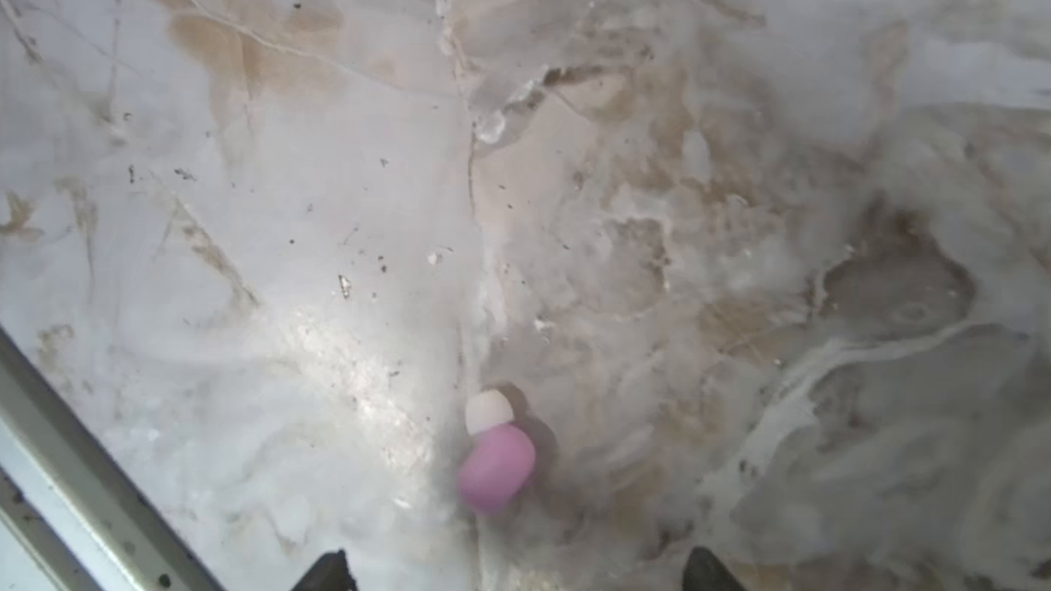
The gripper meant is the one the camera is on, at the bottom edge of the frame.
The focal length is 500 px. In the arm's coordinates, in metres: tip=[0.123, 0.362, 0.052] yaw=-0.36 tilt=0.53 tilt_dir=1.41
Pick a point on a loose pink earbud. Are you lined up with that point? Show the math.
Loose pink earbud: at (498, 469)
Spot straight below the gripper: (526, 506)
Offset right in the image ≈ -0.006 m
Offset up in the image ≈ 0.012 m
Image right, in the arm's axes = (cos(yaw), sin(yaw)) = (cos(-0.36), sin(-0.36)) = (0.936, -0.352)
Image up, in the arm's axes = (-sin(yaw), cos(yaw)) = (0.352, 0.936)
Move = offset right × image right + offset up × image up = -0.006 × (0.936, -0.352) + 0.012 × (0.352, 0.936) = (-0.001, 0.013) m
Target = tip + move = (0.123, 0.362) + (-0.001, 0.013) = (0.122, 0.375) m
Length of the move = √((-0.001)² + 0.013²) = 0.013 m
Lined up (within 0.02 m)? 0.013 < 0.02, so yes
